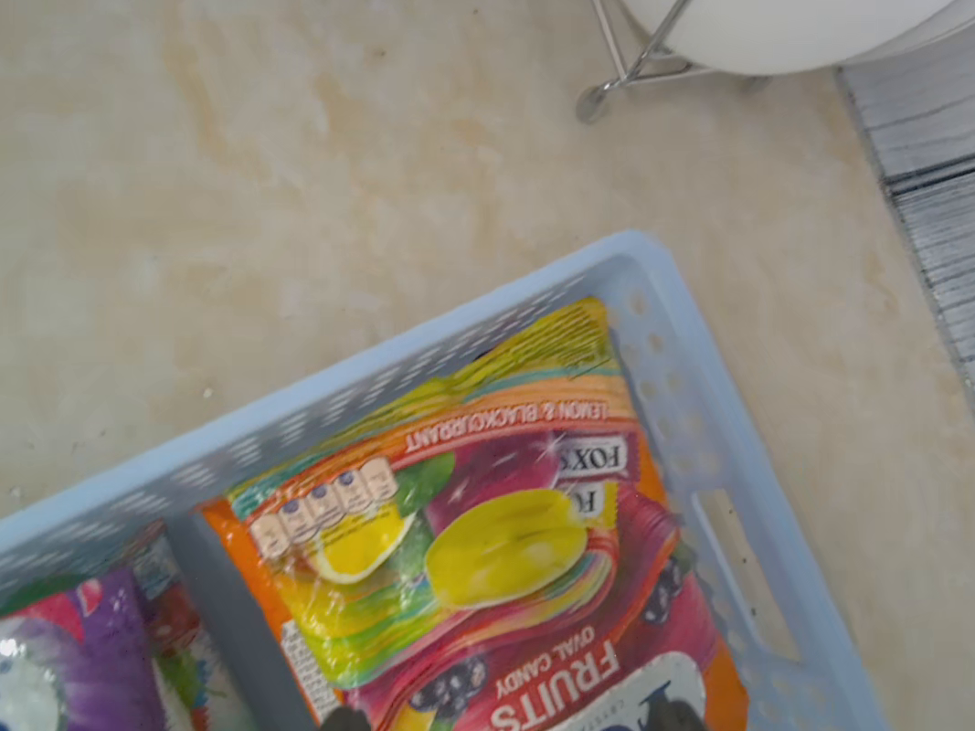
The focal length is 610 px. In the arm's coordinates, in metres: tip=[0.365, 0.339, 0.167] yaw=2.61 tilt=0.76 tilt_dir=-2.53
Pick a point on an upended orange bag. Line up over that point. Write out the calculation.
Upended orange bag: pixel (466, 559)
Spot straight below the gripper: (403, 619)
Error right in the image ≈ 0.017 m
Error up in the image ≈ 0.015 m
Image right, in the arm's axes = (cos(yaw), sin(yaw)) = (cos(2.61), sin(2.61)) = (-0.862, 0.507)
Image up, in the arm's axes = (-sin(yaw), cos(yaw)) = (-0.507, -0.862)
Move = error right · image right + error up · image up = 0.017 · (-0.862, 0.507) + 0.015 · (-0.507, -0.862) = (-0.022, -0.004) m
New position = tip + move = (0.365, 0.339) + (-0.022, -0.004) = (0.343, 0.335) m
Distance to move = √((-0.022)² + (-0.004)²) = 0.022 m
Lined up to begin with (within 0.02 m)? 0.022 ≥ 0.02, so no
